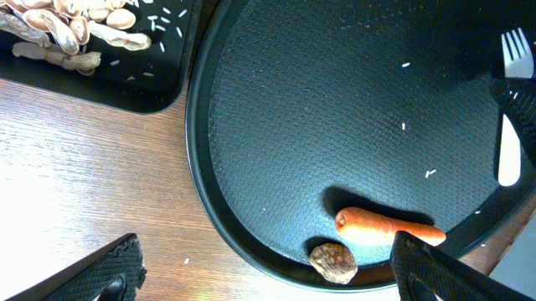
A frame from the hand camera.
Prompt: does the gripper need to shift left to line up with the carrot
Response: no

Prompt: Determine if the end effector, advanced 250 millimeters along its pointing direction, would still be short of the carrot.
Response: no

